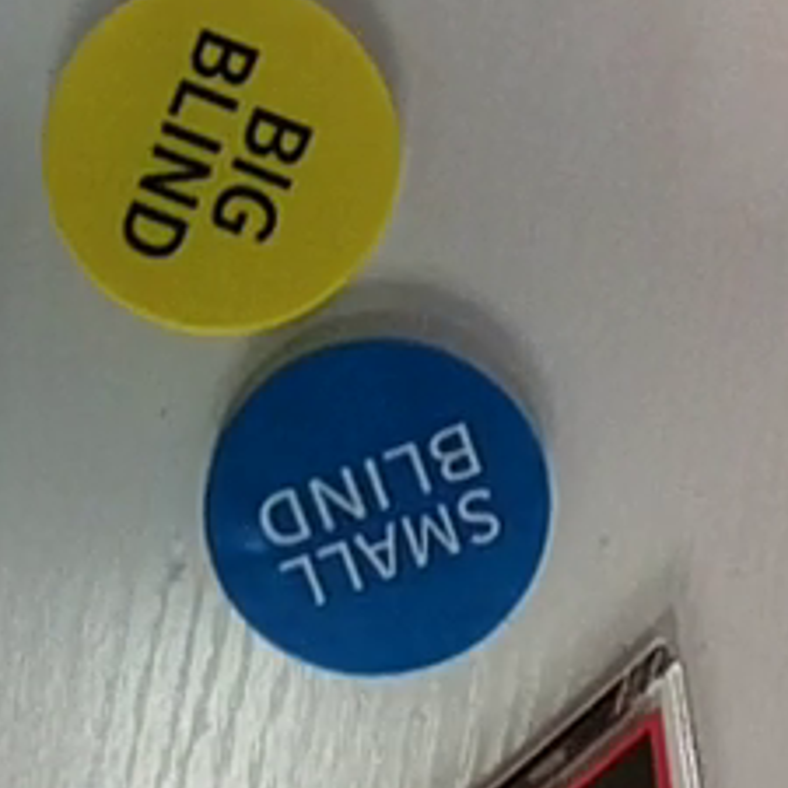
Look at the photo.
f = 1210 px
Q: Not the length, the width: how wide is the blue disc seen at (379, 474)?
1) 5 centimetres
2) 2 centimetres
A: 1
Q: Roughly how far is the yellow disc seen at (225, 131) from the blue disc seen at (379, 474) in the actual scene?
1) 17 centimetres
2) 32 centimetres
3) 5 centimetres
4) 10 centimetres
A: 3
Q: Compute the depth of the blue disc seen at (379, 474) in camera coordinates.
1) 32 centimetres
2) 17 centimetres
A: 2
